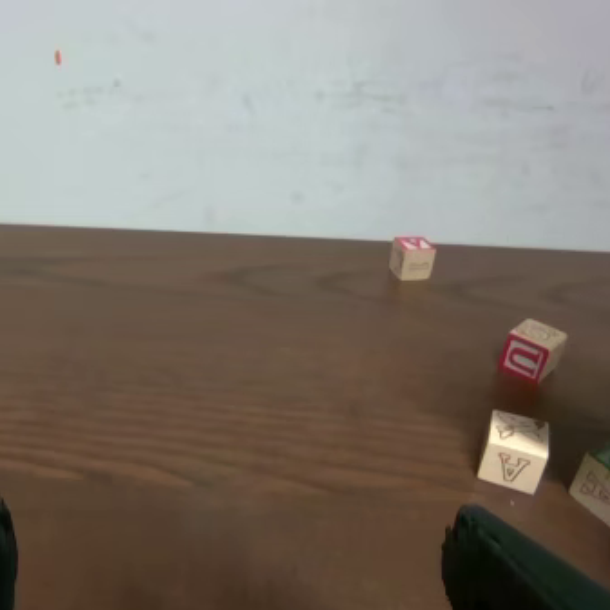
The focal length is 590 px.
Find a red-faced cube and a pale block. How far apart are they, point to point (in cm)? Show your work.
Red-faced cube: at (536, 343), depth ≈ 39.0 cm
Pale block: at (514, 455), depth ≈ 31.0 cm
Difference in the image plane ≈ 7.8 cm
Depth difference = 39.0 - 31.0 = 8.0 cm
Distance = √(difference in the image plane² + depth difference²) = √(7.8² + 8.0²) = 11.2 cm
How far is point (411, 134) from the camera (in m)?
0.54
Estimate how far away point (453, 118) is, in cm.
53.3
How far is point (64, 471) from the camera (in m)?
0.33
